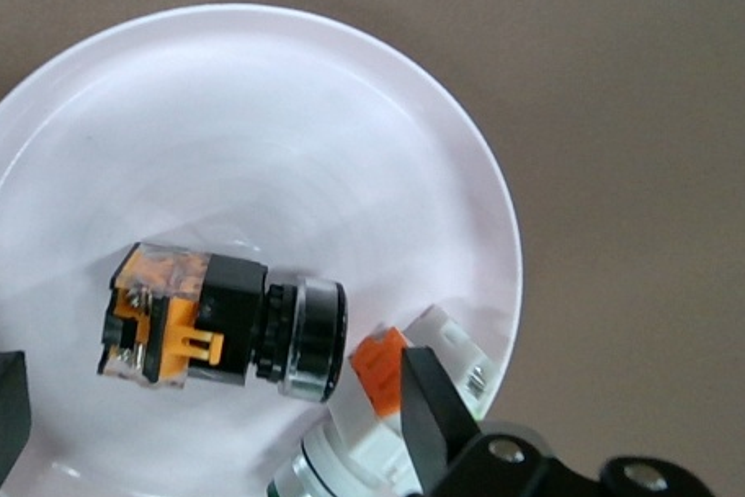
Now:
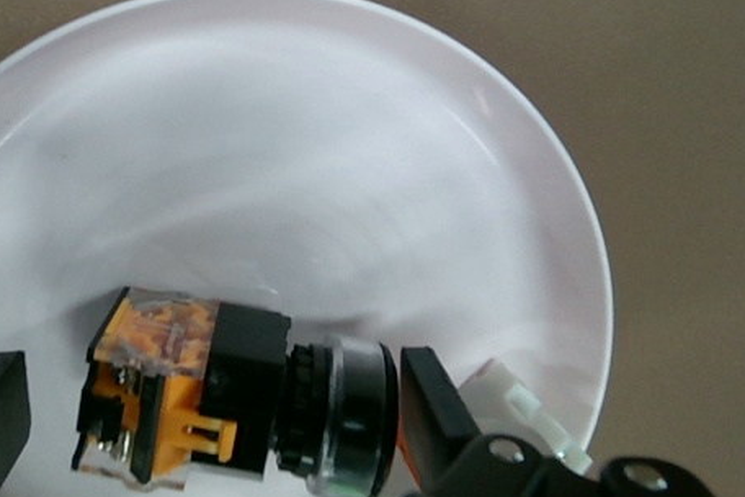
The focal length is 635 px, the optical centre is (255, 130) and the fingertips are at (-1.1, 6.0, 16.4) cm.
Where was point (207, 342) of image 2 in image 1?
[201, 278]
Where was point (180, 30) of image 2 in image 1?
[180, 40]
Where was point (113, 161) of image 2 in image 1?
[127, 142]
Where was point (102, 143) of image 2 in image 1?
[118, 128]
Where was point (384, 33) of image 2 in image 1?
[341, 44]
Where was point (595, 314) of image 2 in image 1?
[509, 265]
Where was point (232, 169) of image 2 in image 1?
[222, 149]
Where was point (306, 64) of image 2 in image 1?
[279, 67]
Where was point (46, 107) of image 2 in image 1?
[75, 100]
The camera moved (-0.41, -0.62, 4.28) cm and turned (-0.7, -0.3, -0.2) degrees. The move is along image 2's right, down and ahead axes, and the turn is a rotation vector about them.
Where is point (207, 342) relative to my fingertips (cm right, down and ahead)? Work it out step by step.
Same point in image 1: (201, 278)
Lens distortion: small
With the camera's turn undone = (201, 278) rotated by (0.7, 0.3, 0.2) degrees = (204, 270)
Parallax in y = 270 - 342 = -72 px
Pixels from centre = 270 - 130 = 140 px
Depth = (focal length · move down - pixels from centre · move ahead) / parallax = (635 · (-0.62) - 140 · 4.28) / (-72) = (-393.7 - 599.2) / (-72) = -992.9 / (-72) = 13.8 cm
Right of the camera = (x - centre x) · depth / focal length = (207 - 255) · 13.8 / 635 = -1.0 cm
Down from the camera = (y - centre y) · depth / focal length = (342 - 130) · 13.8 / 635 = 4.6 cm
From the fingertips = (right, down, depth) - fingertips = (-1.0, 4.6, 13.8) - (-1.1, 6.0, 16.4) = (0.1, -1.4, -2.6) cm
Between the fingers? maybe
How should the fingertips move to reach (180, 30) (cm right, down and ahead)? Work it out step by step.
Same point in image 1: (180, 40)
Lens distortion: small
With the camera's turn undone = (180, 40) rotated by (0.7, 0.3, 0.2) degrees = (184, 32)
Parallax in x = 184 - 180 = 4 px, too small to triangulate
Depth ≈ 14.4 cm
Right of the camera = (x - centre x) · depth / focal length = (180 - 255) · 14.4 / 635 = -1.7 cm
Down from the camera = (y - centre y) · depth / focal length = (30 - 130) · 14.4 / 635 = -2.3 cm
From the fingertips = (right, down, depth) - fingertips = (-1.7, -2.3, 14.4) - (-1.1, 6.0, 16.4) = (-0.6, -8.3, -2.0) cm
Between the fingers? no
